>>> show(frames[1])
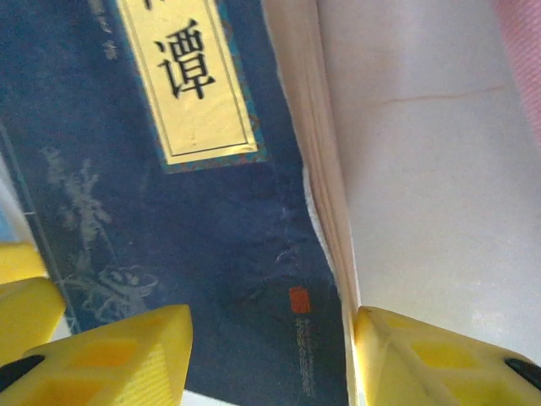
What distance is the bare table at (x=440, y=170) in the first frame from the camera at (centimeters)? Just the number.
8.3
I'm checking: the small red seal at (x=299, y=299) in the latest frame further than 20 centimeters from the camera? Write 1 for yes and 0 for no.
0
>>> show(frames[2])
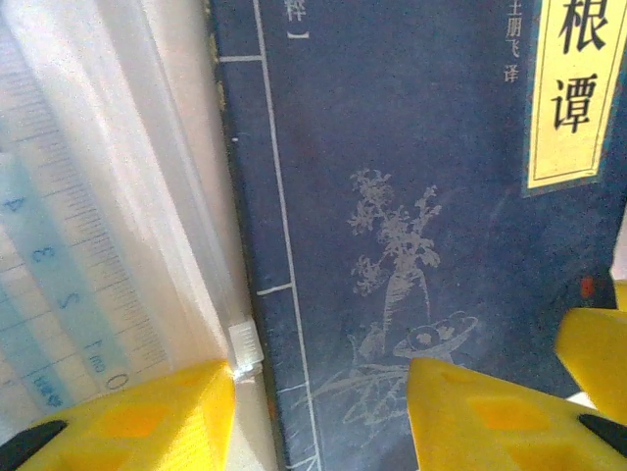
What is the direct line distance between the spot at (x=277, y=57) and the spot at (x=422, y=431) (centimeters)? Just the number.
8.4
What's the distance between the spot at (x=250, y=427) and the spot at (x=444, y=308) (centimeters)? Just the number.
6.2
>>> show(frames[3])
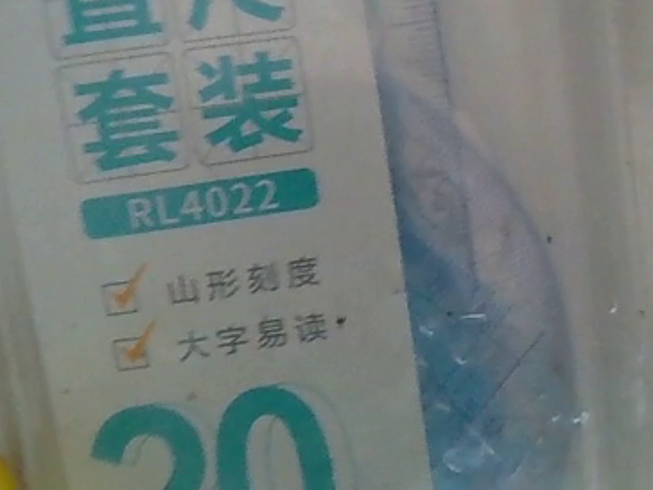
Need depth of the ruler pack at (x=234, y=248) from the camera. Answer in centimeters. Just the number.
10.1
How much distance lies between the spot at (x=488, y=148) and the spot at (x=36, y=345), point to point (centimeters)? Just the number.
7.1
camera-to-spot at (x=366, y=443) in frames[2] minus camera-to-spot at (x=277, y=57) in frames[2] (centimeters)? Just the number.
3.4
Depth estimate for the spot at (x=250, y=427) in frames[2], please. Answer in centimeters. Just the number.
10.0
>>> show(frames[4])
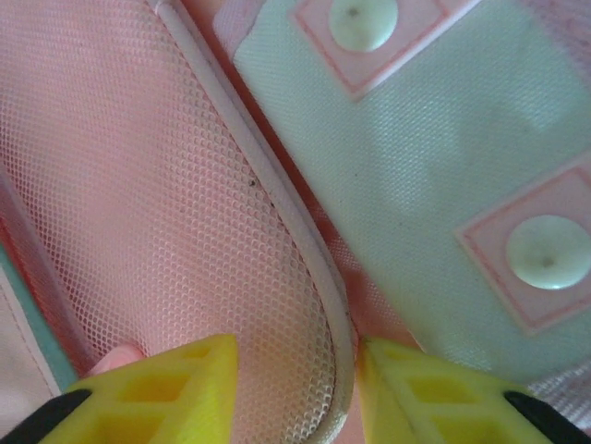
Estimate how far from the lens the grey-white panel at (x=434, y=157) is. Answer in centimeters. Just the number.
7.4
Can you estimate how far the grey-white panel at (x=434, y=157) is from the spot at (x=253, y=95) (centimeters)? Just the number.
4.7
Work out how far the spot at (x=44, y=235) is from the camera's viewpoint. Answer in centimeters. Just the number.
12.2
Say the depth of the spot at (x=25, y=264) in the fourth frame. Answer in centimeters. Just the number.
12.3
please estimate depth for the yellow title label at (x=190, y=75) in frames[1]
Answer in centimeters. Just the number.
8.7
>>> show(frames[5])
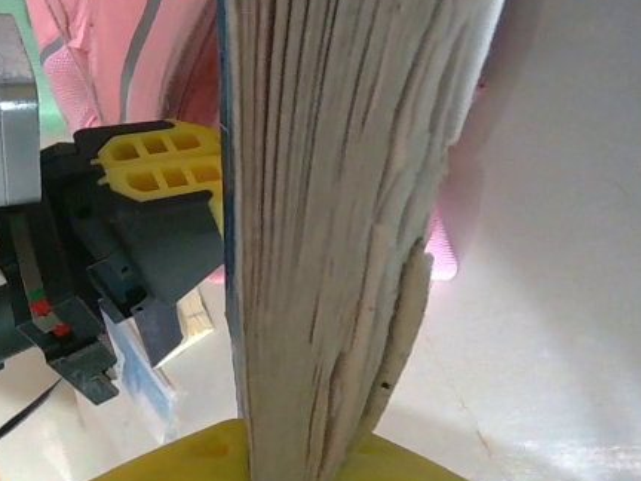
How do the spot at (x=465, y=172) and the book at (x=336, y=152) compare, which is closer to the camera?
book at (x=336, y=152)
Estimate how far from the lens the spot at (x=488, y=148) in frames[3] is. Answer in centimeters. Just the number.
10.0
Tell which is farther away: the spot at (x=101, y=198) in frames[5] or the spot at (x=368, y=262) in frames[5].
spot at (x=101, y=198) in frames[5]
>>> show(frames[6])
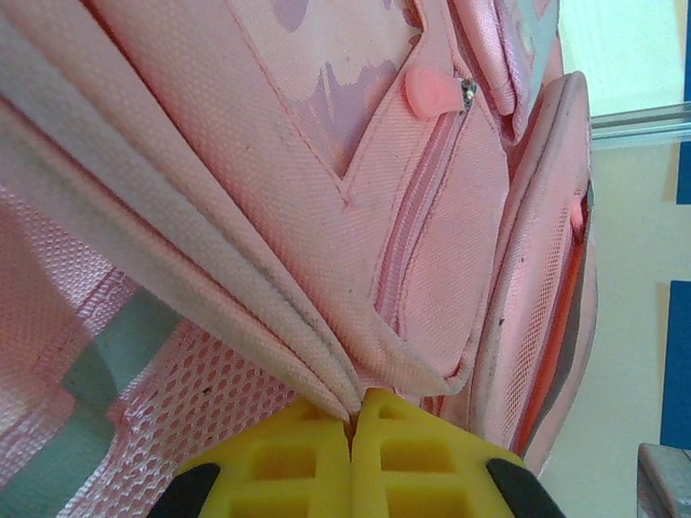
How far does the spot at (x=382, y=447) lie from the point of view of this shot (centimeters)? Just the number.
6.9
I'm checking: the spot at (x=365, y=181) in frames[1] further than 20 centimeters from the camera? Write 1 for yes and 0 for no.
0
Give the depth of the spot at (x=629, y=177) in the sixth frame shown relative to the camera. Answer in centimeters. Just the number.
63.3
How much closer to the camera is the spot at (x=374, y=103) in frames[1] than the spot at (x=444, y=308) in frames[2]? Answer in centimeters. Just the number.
2.7
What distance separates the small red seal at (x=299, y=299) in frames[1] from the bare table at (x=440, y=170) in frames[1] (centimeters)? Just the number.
5.1
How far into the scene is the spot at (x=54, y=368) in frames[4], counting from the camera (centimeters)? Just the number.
11.5
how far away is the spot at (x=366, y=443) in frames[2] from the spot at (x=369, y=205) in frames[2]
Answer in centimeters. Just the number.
7.0
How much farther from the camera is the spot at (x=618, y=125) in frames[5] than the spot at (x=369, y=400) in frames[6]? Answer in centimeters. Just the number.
12.7
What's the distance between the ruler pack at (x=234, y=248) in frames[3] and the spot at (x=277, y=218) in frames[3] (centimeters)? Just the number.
0.7
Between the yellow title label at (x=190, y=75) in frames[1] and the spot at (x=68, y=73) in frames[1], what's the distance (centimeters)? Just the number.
4.7
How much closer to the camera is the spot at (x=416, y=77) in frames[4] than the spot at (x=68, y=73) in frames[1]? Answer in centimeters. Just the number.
3.2
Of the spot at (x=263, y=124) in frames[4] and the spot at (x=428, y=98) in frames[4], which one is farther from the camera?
spot at (x=263, y=124) in frames[4]
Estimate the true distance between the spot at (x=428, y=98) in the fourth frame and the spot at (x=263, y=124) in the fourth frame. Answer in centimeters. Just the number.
4.2
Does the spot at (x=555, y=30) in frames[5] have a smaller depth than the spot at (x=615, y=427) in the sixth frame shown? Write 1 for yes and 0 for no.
1
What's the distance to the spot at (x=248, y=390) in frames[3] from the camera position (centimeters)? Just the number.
10.4
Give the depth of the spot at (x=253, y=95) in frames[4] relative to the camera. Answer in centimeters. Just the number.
9.2
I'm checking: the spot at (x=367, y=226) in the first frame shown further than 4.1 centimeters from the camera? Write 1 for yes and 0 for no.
1
